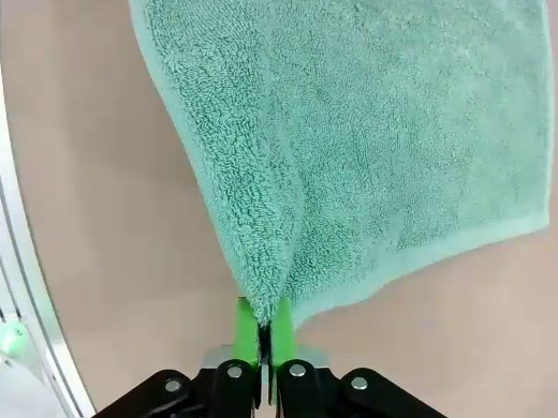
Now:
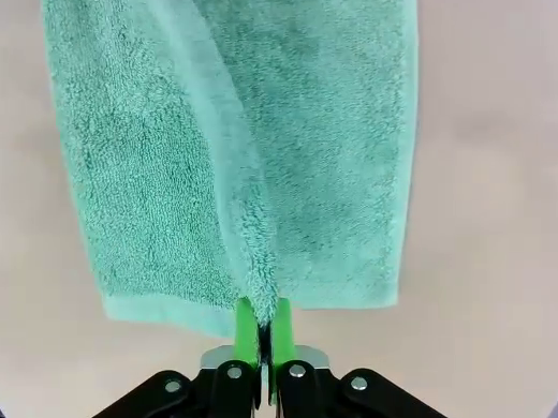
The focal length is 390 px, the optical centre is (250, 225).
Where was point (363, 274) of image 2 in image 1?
[532, 210]
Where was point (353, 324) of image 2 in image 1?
[524, 248]
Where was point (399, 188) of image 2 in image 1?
[547, 152]
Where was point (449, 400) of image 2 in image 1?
out of view
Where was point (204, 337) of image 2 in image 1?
[438, 285]
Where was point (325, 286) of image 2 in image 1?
[515, 222]
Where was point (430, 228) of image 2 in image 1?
out of view
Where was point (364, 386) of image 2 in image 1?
on the gripper
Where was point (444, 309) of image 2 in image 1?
out of view
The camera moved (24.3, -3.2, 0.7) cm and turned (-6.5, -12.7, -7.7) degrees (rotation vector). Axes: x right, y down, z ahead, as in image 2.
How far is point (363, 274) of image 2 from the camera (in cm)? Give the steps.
Match in image 1: (532, 210)
Lens distortion: too large to triangulate
Depth by eye ≈ 21.1 cm
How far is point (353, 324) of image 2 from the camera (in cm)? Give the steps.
Match in image 1: (524, 248)
Lens distortion: too large to triangulate
Depth by eye ≈ 22.8 cm
